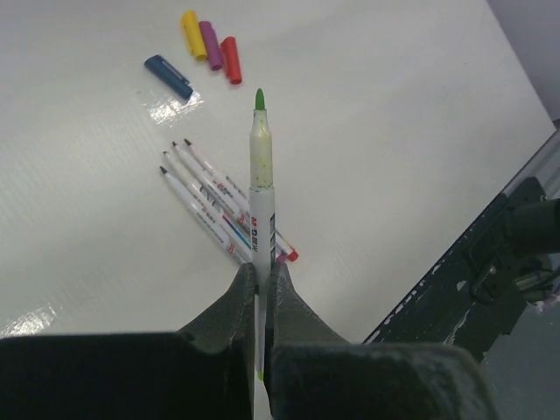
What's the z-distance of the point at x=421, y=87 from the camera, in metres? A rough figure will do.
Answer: 0.42
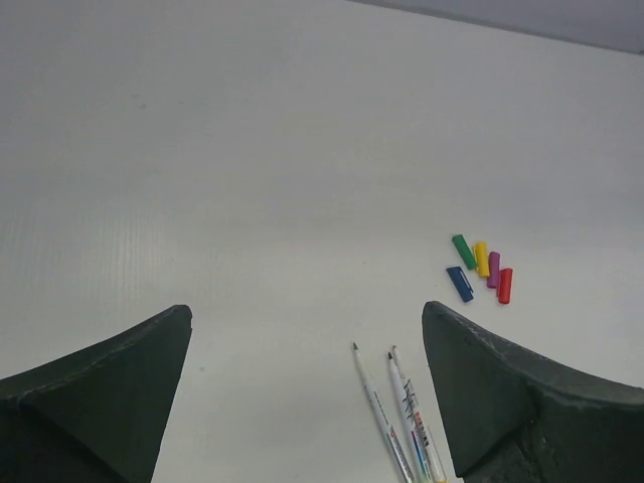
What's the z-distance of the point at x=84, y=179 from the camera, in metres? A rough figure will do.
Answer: 0.36
